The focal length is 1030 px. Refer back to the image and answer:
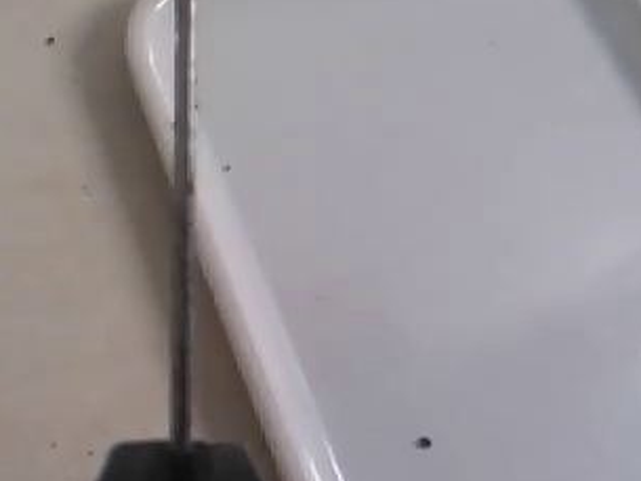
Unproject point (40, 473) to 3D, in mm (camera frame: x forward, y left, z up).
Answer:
(252, 69, -58)

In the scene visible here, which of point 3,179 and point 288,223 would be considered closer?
point 3,179

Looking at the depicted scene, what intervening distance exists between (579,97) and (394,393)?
0.136 meters

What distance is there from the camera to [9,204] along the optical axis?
28.1cm

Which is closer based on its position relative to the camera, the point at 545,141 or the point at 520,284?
the point at 520,284

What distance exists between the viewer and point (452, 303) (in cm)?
31.5

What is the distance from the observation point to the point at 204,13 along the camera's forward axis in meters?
0.331

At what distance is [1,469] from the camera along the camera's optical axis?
24.9cm

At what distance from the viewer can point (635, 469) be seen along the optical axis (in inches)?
12.26

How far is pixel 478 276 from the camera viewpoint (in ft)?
1.060

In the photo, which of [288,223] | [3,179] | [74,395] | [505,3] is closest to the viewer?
[74,395]

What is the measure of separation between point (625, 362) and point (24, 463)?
0.595 ft

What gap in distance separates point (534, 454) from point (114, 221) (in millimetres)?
135

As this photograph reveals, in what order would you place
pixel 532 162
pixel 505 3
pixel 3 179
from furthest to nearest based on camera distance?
pixel 505 3
pixel 532 162
pixel 3 179

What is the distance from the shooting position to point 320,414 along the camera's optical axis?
28.4 cm

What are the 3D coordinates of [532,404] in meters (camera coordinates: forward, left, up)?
(0.309, -0.060, -0.047)

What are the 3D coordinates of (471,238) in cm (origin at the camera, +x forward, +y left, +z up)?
(32.8, -4.6, 0.1)

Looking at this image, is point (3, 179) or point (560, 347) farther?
point (560, 347)

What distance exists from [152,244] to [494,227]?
0.360 feet

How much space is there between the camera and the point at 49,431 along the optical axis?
257 mm

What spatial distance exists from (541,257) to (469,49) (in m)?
0.078

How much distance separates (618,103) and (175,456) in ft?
0.978

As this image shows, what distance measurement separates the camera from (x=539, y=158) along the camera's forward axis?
35.2cm
